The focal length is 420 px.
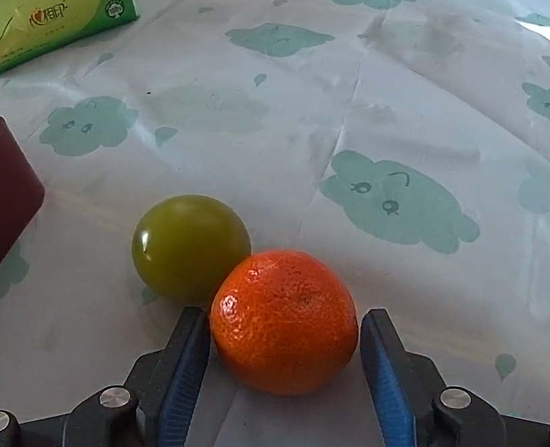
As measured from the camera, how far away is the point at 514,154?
0.170 m

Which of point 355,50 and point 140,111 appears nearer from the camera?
point 140,111

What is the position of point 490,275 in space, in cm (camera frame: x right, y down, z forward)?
(7.8, 1.9, 13.5)

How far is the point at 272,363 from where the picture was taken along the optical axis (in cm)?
9.9

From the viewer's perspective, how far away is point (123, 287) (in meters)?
0.145

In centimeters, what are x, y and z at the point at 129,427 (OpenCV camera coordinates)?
(-2.9, 4.1, 7.3)

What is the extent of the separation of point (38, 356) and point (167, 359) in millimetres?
72

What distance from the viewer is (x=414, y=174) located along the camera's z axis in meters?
0.167

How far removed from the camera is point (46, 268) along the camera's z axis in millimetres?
152

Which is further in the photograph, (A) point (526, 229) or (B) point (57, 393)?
(A) point (526, 229)

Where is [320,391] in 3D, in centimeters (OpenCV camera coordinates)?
(1.4, 5.1, 11.8)

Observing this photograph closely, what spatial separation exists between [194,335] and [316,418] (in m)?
0.044

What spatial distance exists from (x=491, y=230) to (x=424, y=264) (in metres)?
0.034

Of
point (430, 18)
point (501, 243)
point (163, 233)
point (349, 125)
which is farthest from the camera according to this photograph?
point (430, 18)

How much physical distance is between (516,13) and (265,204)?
28.3cm

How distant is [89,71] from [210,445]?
0.238 m

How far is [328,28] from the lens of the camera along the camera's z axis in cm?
25.1

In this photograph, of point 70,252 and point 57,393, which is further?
point 70,252

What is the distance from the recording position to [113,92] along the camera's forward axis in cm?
22.4

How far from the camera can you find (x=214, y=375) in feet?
0.403

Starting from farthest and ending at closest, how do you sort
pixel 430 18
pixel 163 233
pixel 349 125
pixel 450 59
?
pixel 430 18 → pixel 450 59 → pixel 349 125 → pixel 163 233

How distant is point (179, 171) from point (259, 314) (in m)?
0.098

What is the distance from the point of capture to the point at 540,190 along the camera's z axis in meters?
0.156
